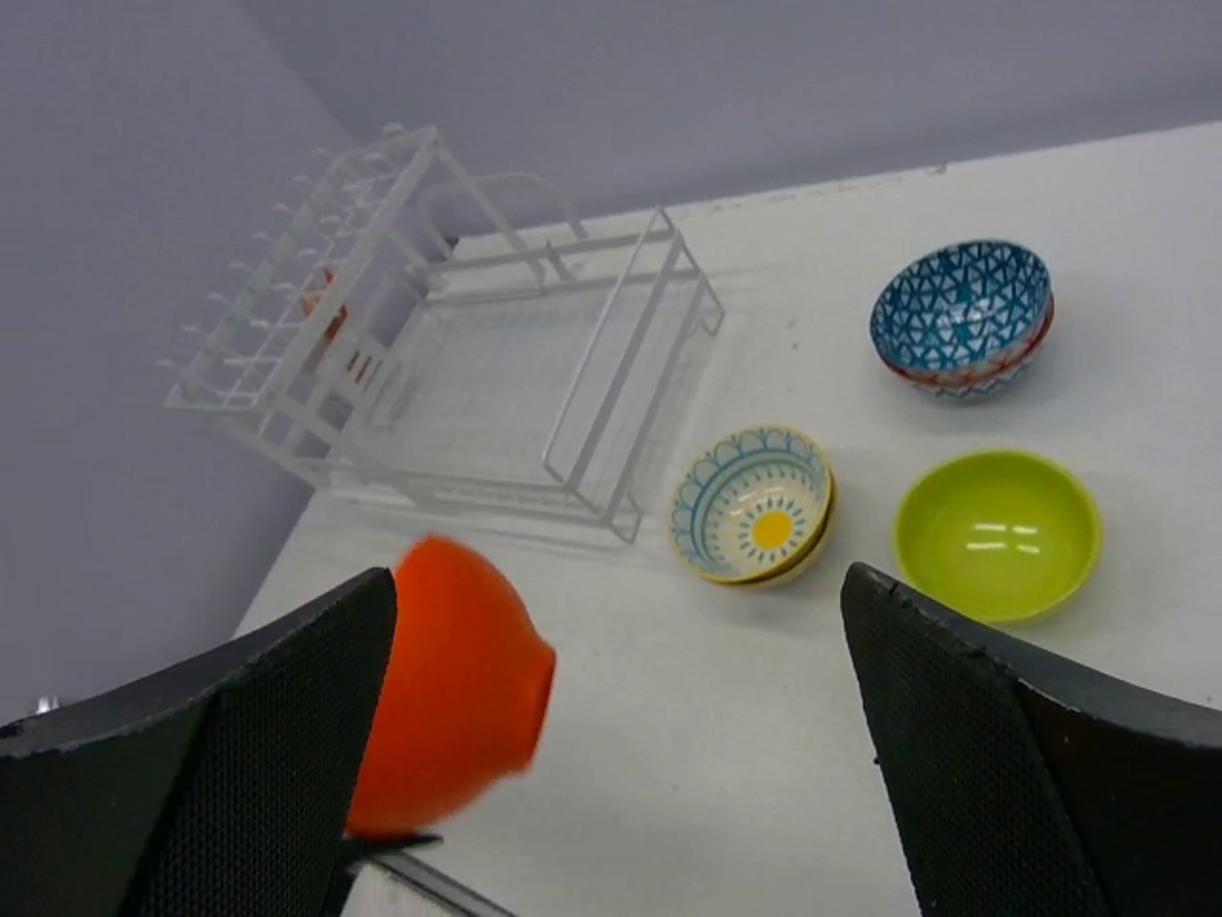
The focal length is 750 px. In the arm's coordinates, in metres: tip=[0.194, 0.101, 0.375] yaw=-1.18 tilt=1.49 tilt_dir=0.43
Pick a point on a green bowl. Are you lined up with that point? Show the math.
Green bowl: pixel (999, 530)
Where the gripper would land, going straight down: (953, 833)
Gap right in the image ≈ 0.069 m
Gap up in the image ≈ 0.165 m
Image right, in the arm's axes = (cos(yaw), sin(yaw)) = (cos(-1.18), sin(-1.18)) = (0.381, -0.925)
Image up, in the arm's axes = (-sin(yaw), cos(yaw)) = (0.925, 0.381)
Move = gap right × image right + gap up × image up = 0.069 × (0.381, -0.925) + 0.165 × (0.925, 0.381) = (0.179, -0.001) m
New position = tip + move = (0.194, 0.101) + (0.179, -0.001) = (0.373, 0.100) m
Length of the move = √(0.179² + (-0.001)²) = 0.179 m
Lined up (within 0.02 m)? 0.179 ≥ 0.02, so no
